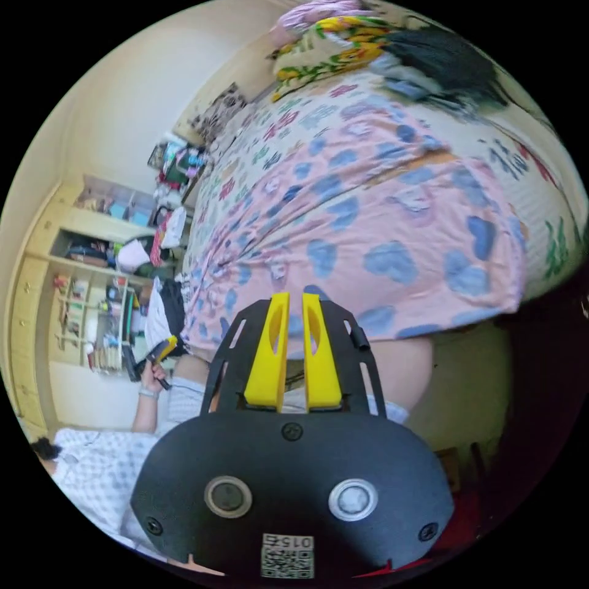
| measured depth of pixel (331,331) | 9 centimetres. |
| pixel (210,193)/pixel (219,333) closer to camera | Pixel (219,333). |
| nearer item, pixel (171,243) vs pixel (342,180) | Pixel (342,180). |
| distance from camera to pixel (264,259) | 36 centimetres. |
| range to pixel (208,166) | 110 centimetres. |
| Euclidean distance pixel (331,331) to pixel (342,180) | 29 centimetres. |
